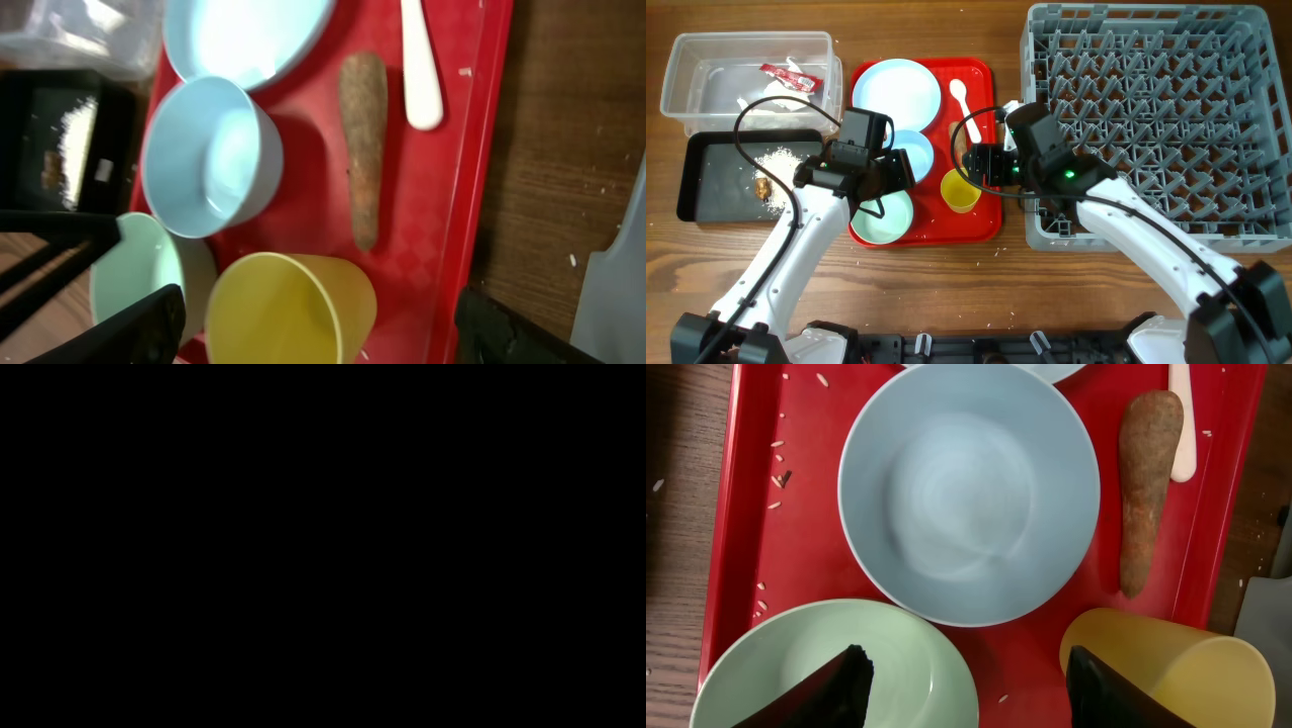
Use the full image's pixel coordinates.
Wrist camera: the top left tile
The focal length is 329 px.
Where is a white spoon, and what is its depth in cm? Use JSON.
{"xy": [419, 61], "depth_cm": 20.9}
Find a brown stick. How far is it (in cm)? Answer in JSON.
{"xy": [364, 146], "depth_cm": 20.1}
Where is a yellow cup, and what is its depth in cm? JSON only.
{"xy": [293, 310], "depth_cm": 20.2}
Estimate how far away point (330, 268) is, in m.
0.17
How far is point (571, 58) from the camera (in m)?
0.18
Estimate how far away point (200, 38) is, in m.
0.31
